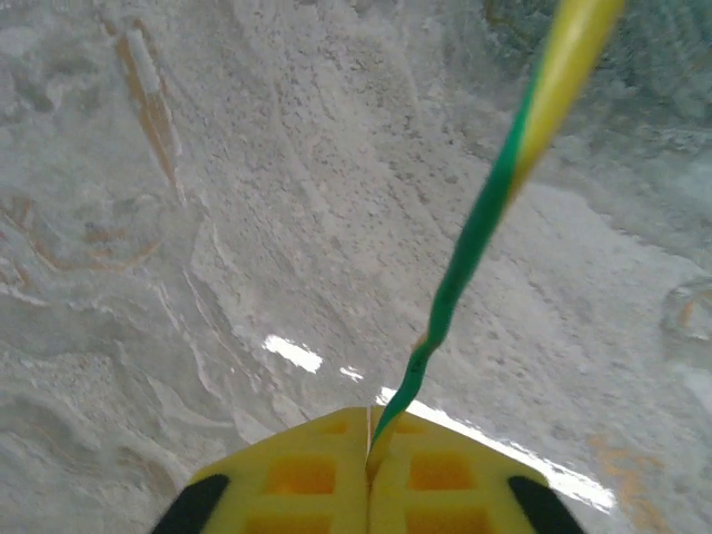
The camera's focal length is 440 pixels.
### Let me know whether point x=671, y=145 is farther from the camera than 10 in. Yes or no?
no

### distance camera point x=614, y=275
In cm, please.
around 13.9 cm

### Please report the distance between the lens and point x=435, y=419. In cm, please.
around 16.1 cm

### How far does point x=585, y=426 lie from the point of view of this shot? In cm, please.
around 15.4 cm

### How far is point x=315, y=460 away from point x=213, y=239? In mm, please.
around 103 mm

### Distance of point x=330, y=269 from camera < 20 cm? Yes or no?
yes

